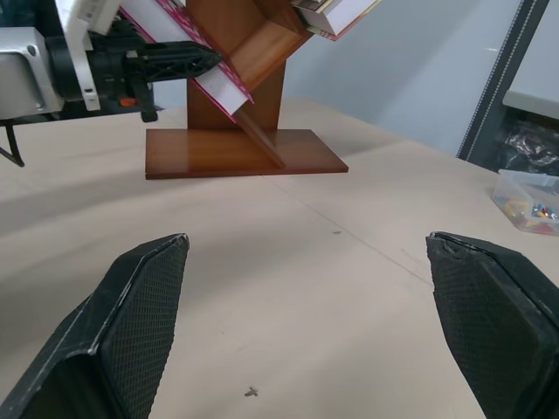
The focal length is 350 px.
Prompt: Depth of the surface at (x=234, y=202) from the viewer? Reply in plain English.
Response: The surface at (x=234, y=202) sits 42.6 cm from the camera.

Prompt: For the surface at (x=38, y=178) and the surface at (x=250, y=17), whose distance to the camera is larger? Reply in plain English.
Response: Of the surface at (x=38, y=178) and the surface at (x=250, y=17), the one farther from the camera is the surface at (x=250, y=17).

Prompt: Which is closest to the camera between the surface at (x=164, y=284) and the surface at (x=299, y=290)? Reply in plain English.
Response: The surface at (x=164, y=284) and the surface at (x=299, y=290) differ in depth, and the closer of them is the surface at (x=164, y=284).

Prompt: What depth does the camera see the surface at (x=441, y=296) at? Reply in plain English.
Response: Looking through the camera, the surface at (x=441, y=296) is about 9.2 cm away.

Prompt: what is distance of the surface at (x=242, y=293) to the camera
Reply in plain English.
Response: The picture puts the surface at (x=242, y=293) at a depth of 29.6 cm.

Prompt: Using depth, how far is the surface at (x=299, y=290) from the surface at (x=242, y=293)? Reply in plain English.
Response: The distance separating the surface at (x=299, y=290) and the surface at (x=242, y=293) is roughly 5.1 cm.

